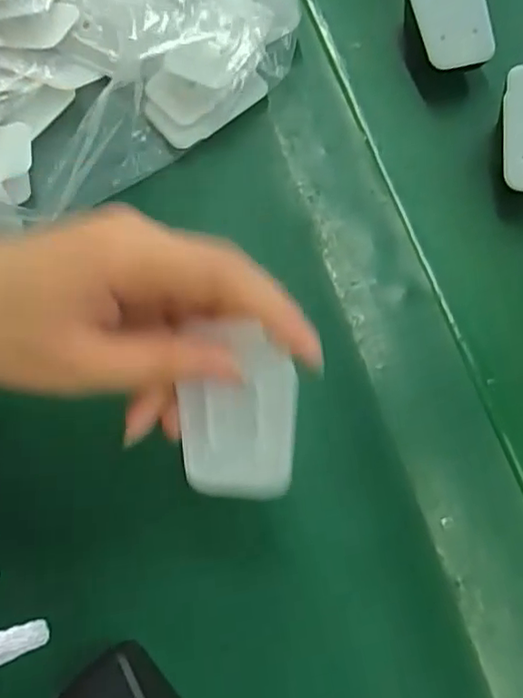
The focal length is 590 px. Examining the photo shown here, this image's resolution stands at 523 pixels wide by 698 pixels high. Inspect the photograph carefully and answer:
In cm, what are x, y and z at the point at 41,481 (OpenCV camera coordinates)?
(-9.9, 6.0, 27.6)

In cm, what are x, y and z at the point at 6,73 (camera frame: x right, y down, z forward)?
(-14.2, -15.4, 33.7)

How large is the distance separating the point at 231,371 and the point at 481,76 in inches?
10.01

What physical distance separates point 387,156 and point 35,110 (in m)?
0.203

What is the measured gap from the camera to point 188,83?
1.098ft

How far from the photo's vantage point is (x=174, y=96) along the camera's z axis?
0.341 metres

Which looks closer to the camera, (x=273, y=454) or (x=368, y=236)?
(x=273, y=454)

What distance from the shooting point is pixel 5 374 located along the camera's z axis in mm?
204

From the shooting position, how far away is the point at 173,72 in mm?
330

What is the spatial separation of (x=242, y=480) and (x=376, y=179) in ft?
0.624

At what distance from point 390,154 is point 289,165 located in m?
0.061

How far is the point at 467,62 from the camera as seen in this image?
0.334 metres

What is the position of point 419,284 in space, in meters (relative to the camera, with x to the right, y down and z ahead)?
(0.084, -0.034, 0.309)

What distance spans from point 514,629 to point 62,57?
0.389 meters

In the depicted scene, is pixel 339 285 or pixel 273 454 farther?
pixel 339 285

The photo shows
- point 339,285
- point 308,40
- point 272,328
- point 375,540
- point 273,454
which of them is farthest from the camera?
point 308,40

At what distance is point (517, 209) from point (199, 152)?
18.8 centimetres

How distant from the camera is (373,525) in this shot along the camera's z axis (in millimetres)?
279

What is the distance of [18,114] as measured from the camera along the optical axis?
1.110 ft

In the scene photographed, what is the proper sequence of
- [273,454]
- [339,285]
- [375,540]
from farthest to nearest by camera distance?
[339,285] → [375,540] → [273,454]

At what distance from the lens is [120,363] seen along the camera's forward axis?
0.207 metres

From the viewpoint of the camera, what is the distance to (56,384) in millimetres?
206
